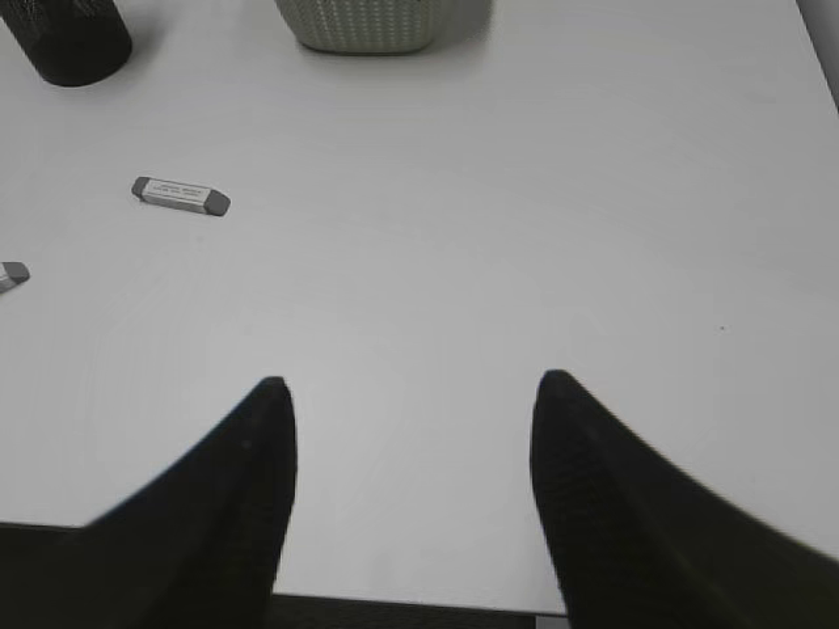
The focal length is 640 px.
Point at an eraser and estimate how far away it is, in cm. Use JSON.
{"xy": [181, 195], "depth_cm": 44.0}
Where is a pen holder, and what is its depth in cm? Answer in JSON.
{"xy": [66, 32], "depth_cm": 48.0}
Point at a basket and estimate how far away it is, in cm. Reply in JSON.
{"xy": [369, 24], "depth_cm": 48.5}
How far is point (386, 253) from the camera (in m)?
0.42
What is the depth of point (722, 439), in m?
0.35
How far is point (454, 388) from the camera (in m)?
0.37
